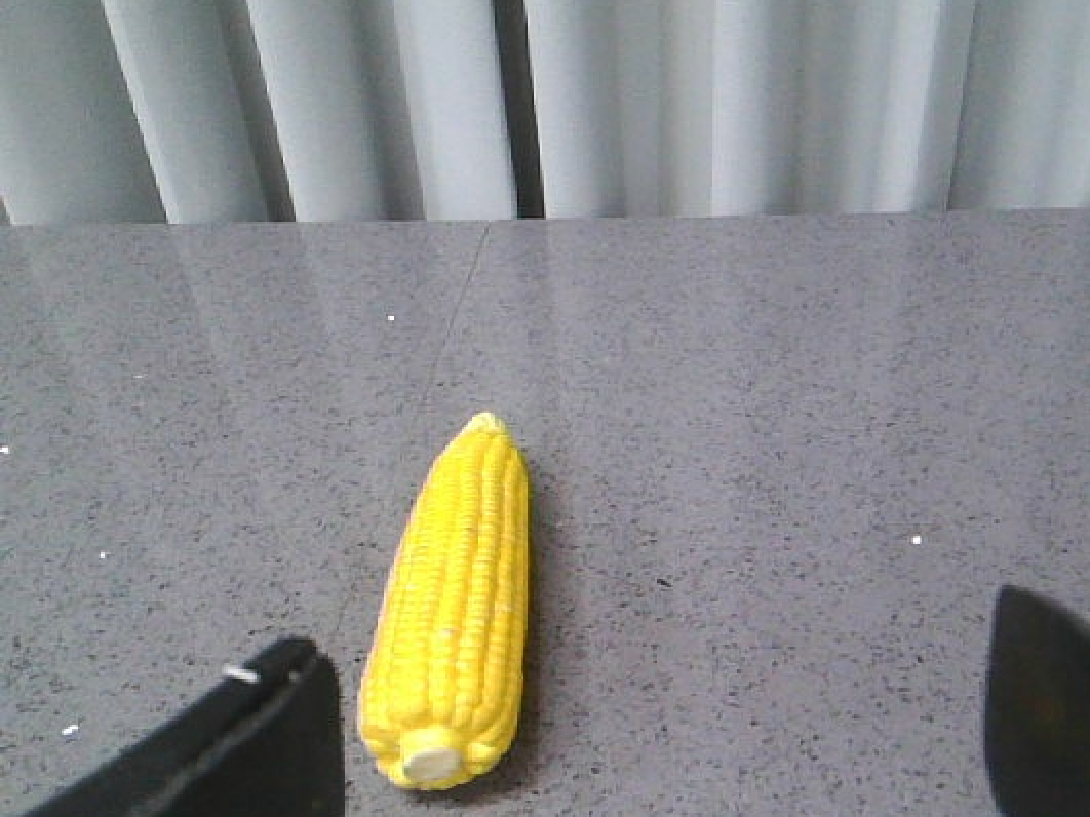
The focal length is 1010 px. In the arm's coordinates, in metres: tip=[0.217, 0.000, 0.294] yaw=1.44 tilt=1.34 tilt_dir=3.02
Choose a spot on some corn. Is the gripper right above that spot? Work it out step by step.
Corn: pixel (444, 674)
Where the gripper would land: below the picture
Offset right in the picture ~ -0.074 m
Offset up in the picture ~ 0.132 m
Picture right, in the arm's axes = (cos(yaw), sin(yaw)) = (cos(1.44), sin(1.44)) = (0.130, 0.991)
Picture up, in the arm's axes = (-sin(yaw), cos(yaw)) = (-0.991, 0.130)
Move = offset right * picture right + offset up * picture up = -0.074 * (0.130, 0.991) + 0.132 * (-0.991, 0.130) = (-0.140, -0.056) m
New position = tip + move = (0.217, 0.000) + (-0.140, -0.056) = (0.077, -0.056) m
Length of the move = sqrt((-0.140)**2 + (-0.056)**2) = 0.151 m
Lined up (within 0.02 m)? 0.151 >= 0.02, so no
